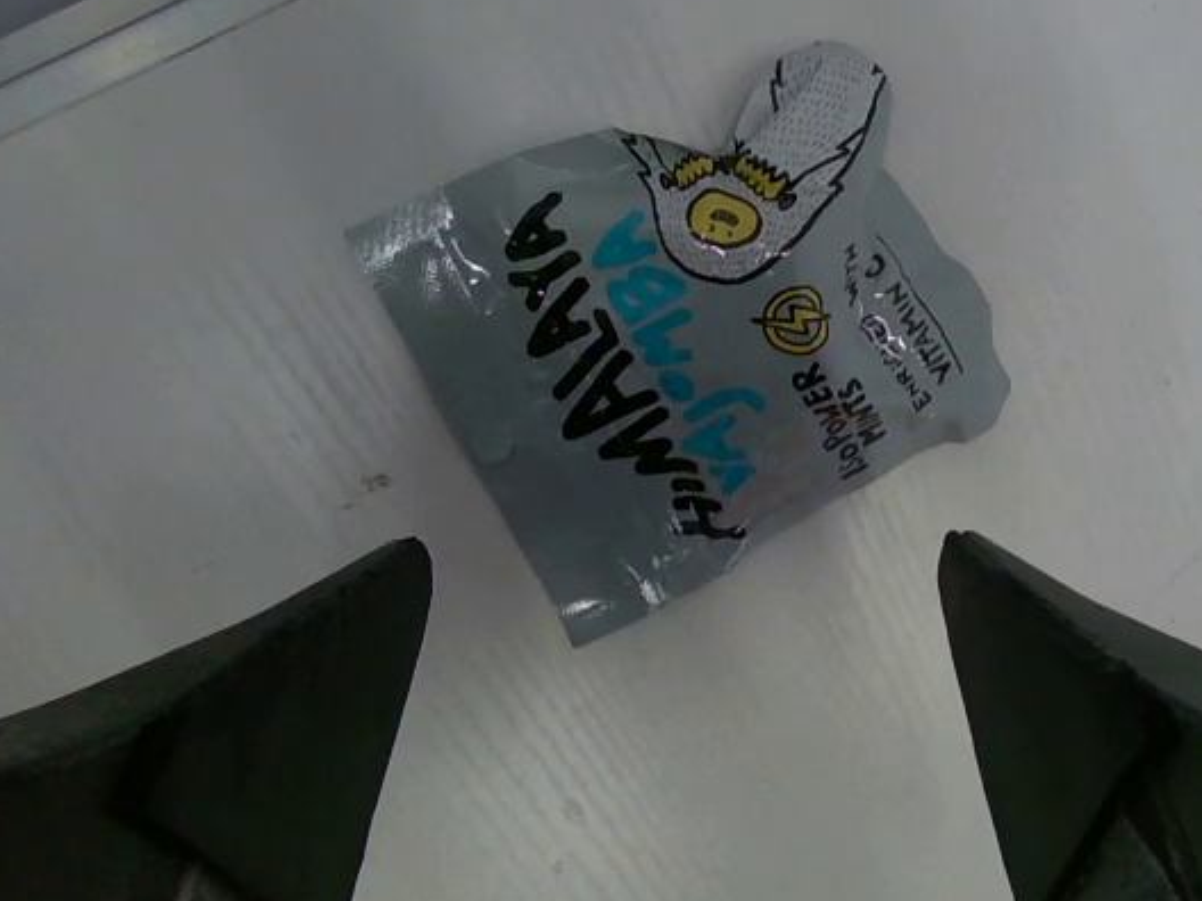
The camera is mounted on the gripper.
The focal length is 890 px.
Does the silver-grey snack packet at (x=674, y=401) fit in 50 millimeters of space side to side?
A: Yes B: No
Answer: B: No
